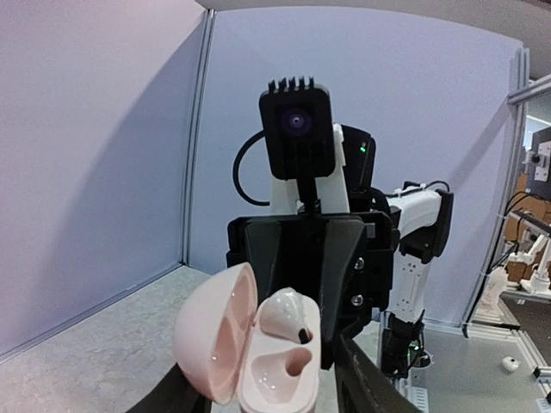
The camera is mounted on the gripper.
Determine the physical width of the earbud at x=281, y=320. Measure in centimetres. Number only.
1.4

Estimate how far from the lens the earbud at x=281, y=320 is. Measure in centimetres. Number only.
8.2

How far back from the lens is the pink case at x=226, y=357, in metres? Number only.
0.069

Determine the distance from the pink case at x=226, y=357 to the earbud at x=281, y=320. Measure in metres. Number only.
0.021

